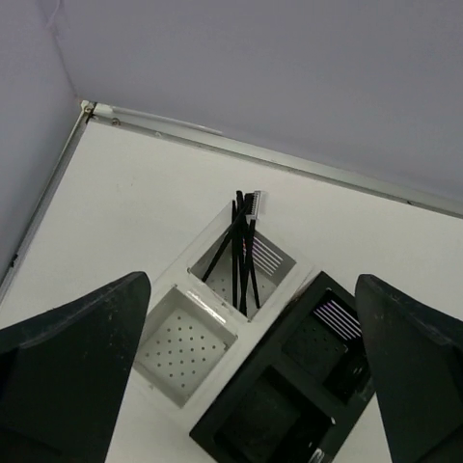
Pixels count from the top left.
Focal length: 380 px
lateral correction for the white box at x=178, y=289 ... left
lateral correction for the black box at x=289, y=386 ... right
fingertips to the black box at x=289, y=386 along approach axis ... 3 centimetres
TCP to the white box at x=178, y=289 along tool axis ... 10 centimetres
